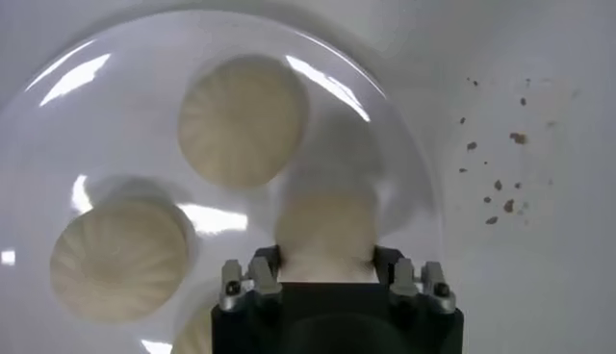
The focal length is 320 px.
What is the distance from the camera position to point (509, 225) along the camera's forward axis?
268mm

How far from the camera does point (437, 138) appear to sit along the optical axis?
255 mm

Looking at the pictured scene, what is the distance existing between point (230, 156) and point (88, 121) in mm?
98

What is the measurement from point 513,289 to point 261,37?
0.289 metres

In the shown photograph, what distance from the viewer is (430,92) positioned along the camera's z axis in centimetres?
25.1

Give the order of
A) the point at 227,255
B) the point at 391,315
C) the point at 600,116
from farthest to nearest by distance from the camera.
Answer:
1. the point at 600,116
2. the point at 227,255
3. the point at 391,315

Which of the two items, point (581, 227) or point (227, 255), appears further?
point (581, 227)

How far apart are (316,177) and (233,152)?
0.208 ft

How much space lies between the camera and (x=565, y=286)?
27.9cm

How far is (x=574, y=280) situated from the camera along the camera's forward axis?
27.9 cm

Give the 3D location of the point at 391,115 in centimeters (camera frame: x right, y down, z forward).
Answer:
(5.7, -4.7, 22.9)

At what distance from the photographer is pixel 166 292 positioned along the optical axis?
0.725 ft

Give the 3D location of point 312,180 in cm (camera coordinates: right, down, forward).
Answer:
(0.1, 0.0, 24.2)

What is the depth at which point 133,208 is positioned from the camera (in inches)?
8.69

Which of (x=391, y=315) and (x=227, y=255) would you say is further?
(x=227, y=255)

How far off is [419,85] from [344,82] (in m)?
0.067

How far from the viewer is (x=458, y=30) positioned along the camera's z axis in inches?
9.86

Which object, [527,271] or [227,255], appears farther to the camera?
[527,271]

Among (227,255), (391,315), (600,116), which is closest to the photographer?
(391,315)

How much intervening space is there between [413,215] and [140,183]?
20.5 cm

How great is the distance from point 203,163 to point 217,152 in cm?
1.3

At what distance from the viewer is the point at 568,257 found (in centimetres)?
27.6

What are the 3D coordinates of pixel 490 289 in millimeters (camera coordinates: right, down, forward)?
(153, 93, 271)
